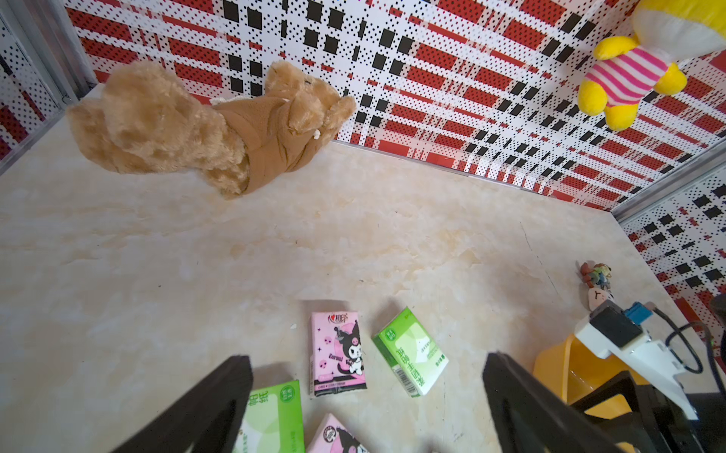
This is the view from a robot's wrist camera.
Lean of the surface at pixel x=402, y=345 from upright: 84°
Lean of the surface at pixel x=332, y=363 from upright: 89°
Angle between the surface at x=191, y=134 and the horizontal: 79°
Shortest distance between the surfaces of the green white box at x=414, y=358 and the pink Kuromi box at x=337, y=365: 19 mm
